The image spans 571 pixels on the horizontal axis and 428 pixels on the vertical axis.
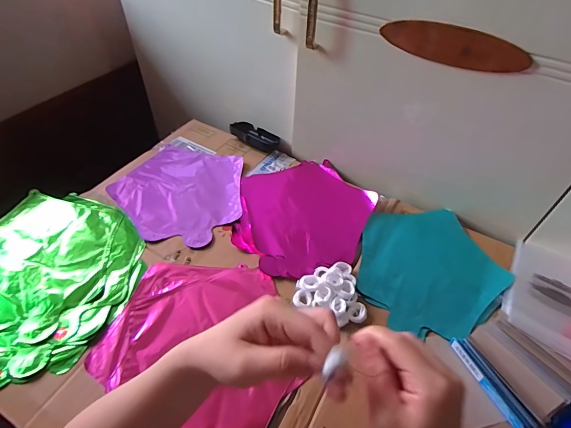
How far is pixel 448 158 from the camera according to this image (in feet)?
2.142

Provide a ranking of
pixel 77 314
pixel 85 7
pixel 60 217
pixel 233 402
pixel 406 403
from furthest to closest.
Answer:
1. pixel 85 7
2. pixel 60 217
3. pixel 77 314
4. pixel 233 402
5. pixel 406 403

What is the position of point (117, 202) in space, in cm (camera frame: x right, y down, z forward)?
(-29.9, -2.0, 64.7)

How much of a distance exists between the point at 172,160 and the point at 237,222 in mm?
225

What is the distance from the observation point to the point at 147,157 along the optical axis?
75.1 cm

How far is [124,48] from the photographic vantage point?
1019 millimetres

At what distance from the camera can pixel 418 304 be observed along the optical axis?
53.2 centimetres

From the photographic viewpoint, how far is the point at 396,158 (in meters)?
0.678

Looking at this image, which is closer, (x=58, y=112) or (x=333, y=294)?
(x=333, y=294)

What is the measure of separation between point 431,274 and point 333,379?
38.9cm

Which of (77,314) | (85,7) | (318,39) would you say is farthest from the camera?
(85,7)

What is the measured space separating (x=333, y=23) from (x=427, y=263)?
0.401 metres

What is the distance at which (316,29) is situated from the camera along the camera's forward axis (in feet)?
1.802

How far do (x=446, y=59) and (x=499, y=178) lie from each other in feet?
0.805

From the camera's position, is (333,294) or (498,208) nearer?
(333,294)

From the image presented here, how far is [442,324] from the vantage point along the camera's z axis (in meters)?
0.511

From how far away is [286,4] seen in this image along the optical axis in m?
0.567

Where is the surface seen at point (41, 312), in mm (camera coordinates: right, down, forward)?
(-339, 136, 508)

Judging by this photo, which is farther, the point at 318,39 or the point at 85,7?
the point at 85,7

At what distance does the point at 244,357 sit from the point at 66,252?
459 millimetres

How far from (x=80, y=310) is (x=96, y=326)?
0.038 metres

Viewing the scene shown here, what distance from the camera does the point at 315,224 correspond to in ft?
2.052

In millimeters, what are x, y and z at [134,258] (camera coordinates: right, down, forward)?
(-233, 69, 561)
